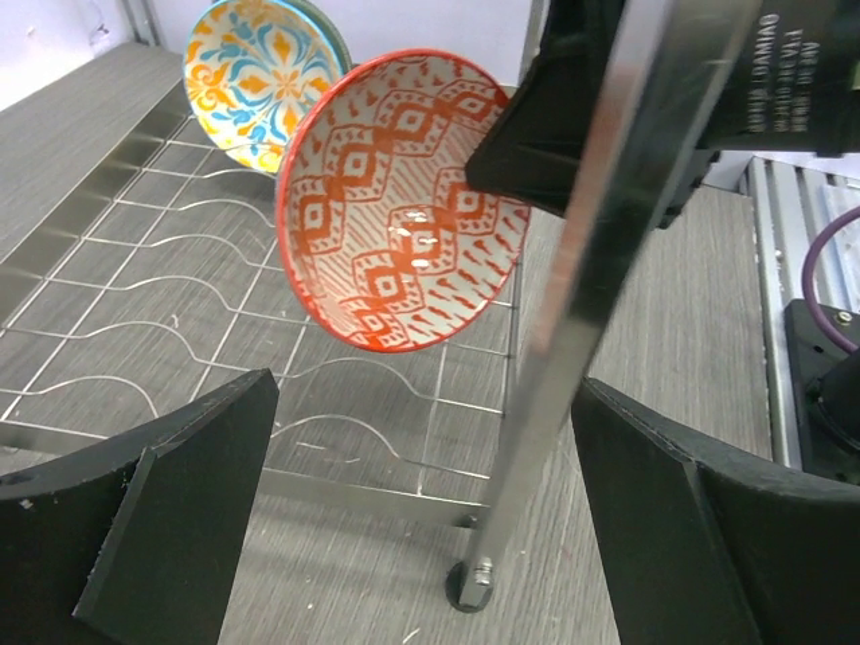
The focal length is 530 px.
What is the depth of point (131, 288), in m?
0.37
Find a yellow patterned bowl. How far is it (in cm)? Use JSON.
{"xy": [261, 59], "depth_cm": 41.6}
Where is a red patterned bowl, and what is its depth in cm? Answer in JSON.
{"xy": [395, 251], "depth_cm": 25.2}
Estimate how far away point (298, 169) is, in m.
0.20
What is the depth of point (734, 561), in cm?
7.1
